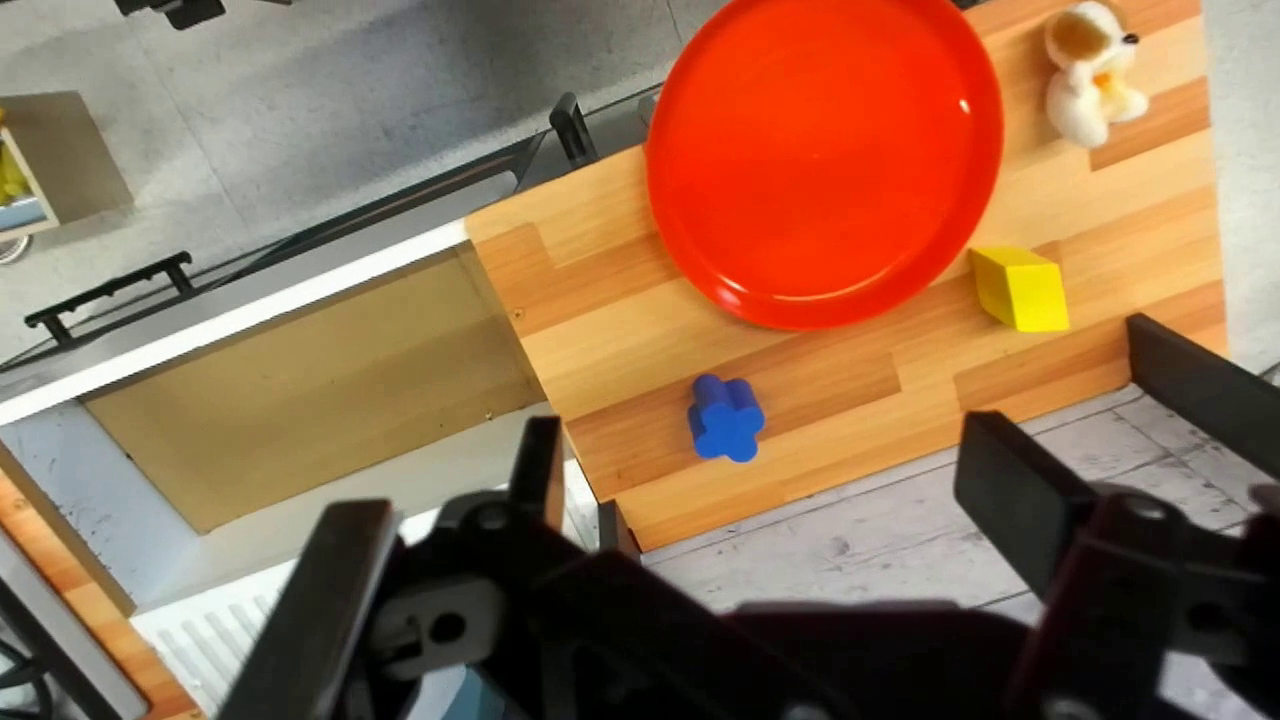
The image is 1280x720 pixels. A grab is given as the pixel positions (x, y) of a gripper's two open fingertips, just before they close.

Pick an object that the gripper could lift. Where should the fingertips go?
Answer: [[673, 403], [770, 413]]

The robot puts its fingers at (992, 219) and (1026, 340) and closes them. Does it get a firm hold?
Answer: Yes

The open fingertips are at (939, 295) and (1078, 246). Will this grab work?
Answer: Yes

